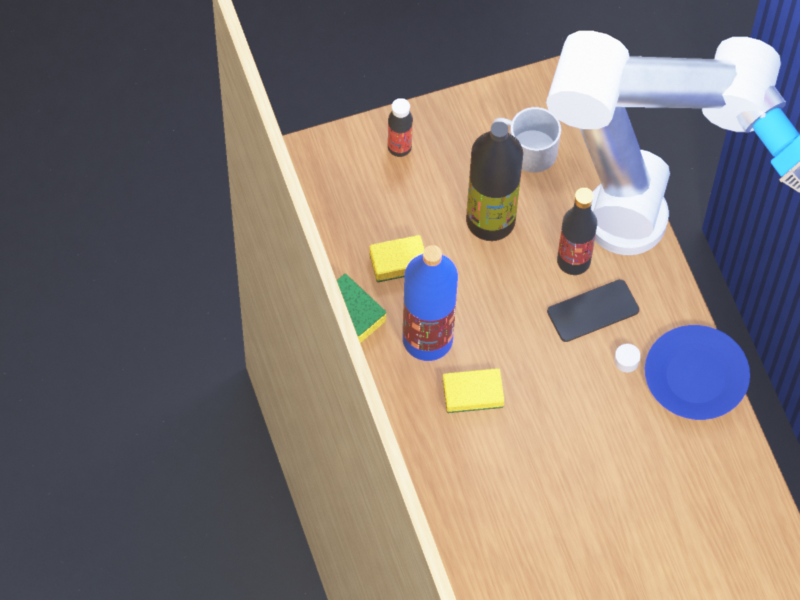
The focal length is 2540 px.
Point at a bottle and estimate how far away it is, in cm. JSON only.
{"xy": [577, 235], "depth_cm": 430.7}
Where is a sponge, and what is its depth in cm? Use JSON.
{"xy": [473, 390], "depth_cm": 430.0}
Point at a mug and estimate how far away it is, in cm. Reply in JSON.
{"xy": [536, 137], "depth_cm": 455.4}
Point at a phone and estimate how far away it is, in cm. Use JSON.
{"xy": [593, 310], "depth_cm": 439.4}
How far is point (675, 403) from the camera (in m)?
4.312
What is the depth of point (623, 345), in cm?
434.5
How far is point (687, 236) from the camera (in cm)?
552.0
